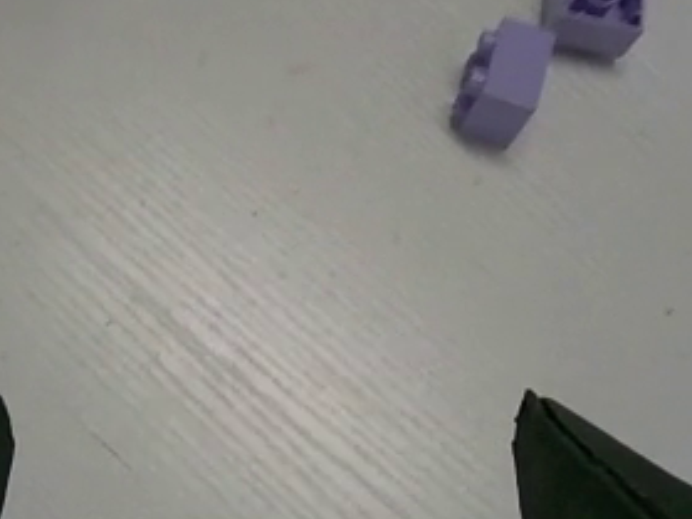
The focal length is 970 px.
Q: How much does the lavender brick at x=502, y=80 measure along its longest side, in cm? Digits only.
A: 4.3
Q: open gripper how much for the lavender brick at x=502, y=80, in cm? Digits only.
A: 2.6
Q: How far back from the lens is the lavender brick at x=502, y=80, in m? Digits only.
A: 0.325
